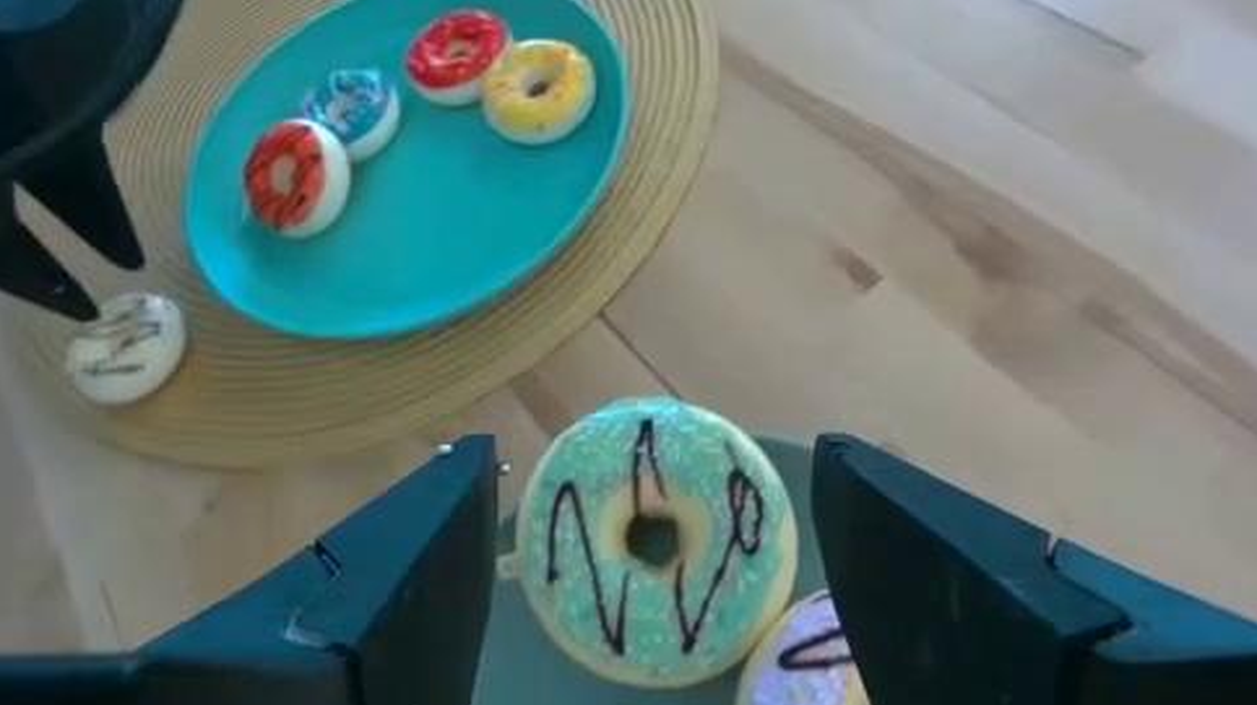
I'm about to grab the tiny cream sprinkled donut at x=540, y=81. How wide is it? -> About 4.9 cm
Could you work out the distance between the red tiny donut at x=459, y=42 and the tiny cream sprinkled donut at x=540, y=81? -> About 5.6 cm
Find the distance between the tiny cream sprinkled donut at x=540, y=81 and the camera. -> About 36.6 cm
